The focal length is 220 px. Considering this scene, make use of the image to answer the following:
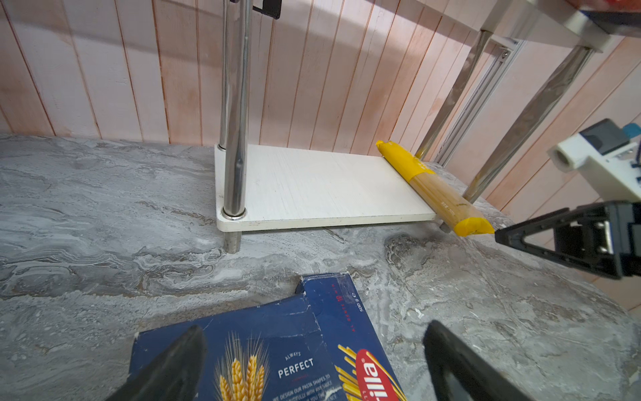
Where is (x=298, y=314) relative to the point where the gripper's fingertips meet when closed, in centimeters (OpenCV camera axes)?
(-1.5, 3.9, 10.2)

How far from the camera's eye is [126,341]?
209 millimetres

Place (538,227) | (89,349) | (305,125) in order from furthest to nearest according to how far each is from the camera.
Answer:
1. (305,125)
2. (538,227)
3. (89,349)

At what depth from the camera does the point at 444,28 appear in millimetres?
565

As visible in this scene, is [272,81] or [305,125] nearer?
[272,81]

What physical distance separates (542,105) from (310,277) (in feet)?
1.394

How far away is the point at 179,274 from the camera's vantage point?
268 millimetres

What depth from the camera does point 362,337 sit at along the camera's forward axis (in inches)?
9.04

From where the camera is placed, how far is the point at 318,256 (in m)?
0.342

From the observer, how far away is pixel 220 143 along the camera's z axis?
37.1cm

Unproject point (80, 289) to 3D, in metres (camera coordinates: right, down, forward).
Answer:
(-0.241, 0.081, 0.230)

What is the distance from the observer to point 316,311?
0.240 meters

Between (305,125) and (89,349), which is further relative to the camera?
(305,125)

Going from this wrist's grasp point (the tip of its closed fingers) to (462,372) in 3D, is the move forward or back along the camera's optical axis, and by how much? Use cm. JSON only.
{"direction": "back", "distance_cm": 2.4}

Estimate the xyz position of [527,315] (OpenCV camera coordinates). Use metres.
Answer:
(0.349, 0.169, 0.367)

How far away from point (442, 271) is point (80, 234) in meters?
0.525

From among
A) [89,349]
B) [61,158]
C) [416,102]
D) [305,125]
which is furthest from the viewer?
[416,102]

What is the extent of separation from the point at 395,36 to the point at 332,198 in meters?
0.443

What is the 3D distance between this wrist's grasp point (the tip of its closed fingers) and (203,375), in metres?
0.109

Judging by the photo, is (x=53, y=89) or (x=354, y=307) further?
(x=53, y=89)

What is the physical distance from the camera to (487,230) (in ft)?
1.240

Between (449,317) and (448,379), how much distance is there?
0.298 metres

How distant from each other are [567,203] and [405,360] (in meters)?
0.654

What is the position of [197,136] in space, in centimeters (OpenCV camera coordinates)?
(-26.3, -14.3, 50.0)

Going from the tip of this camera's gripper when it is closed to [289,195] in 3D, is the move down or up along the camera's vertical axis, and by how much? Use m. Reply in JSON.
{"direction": "up", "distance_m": 0.063}

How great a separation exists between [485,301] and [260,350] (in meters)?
0.379

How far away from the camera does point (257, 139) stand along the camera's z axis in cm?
55.5
